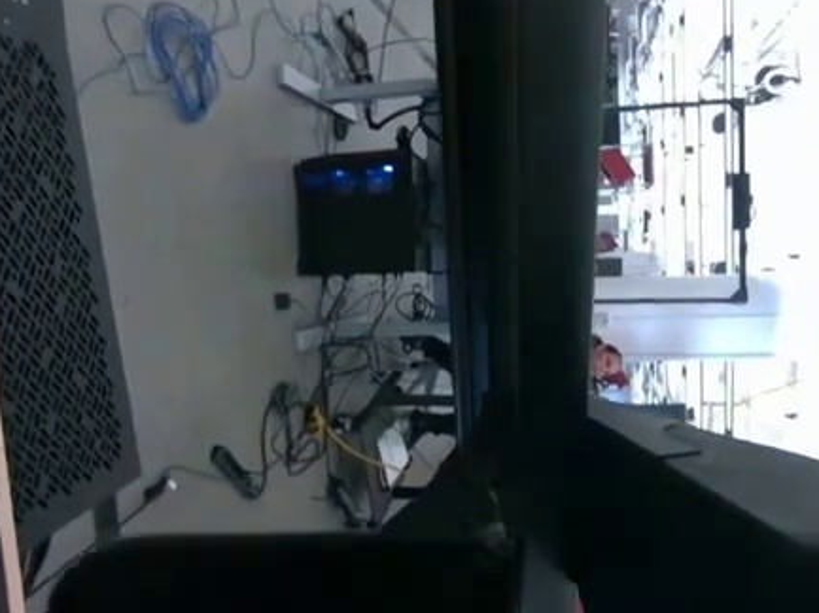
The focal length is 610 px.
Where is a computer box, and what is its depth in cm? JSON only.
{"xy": [362, 226], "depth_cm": 236.0}
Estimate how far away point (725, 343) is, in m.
3.274
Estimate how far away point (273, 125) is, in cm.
225.7
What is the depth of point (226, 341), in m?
1.974
